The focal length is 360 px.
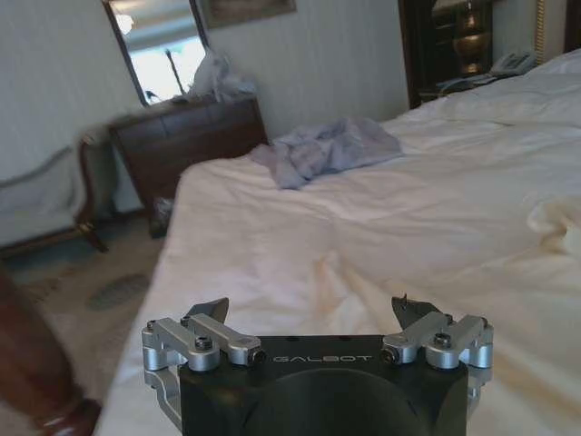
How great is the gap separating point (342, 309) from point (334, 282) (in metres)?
0.09

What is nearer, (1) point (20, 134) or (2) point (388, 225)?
(2) point (388, 225)

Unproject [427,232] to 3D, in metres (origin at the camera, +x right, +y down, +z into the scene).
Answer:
(0.224, 0.017, 0.595)

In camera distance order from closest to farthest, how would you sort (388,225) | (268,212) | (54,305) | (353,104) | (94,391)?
(388,225)
(268,212)
(94,391)
(54,305)
(353,104)

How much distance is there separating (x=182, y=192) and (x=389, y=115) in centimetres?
291.9

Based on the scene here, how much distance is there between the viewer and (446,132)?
1172mm

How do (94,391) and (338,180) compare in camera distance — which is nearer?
(338,180)

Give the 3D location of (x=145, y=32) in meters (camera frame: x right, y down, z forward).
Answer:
(-1.200, -1.560, 2.902)

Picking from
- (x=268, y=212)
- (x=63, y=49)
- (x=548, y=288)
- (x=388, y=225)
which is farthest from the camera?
(x=63, y=49)

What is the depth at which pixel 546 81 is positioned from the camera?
1.30m

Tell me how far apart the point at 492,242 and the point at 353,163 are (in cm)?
55.8

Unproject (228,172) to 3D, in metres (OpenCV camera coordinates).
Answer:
(-0.241, -0.191, 1.347)

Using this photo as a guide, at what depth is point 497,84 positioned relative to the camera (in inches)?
60.00

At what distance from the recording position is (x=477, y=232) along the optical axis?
569mm

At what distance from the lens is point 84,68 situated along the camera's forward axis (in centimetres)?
291.4

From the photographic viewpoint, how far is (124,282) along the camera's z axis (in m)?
2.18

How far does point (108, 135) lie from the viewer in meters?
2.70

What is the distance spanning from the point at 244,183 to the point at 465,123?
78.7 centimetres

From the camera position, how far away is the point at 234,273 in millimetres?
597

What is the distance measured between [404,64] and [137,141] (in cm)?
254.4

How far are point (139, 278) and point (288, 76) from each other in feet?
7.28

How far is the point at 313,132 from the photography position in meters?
1.18

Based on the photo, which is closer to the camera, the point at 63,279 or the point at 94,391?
the point at 94,391
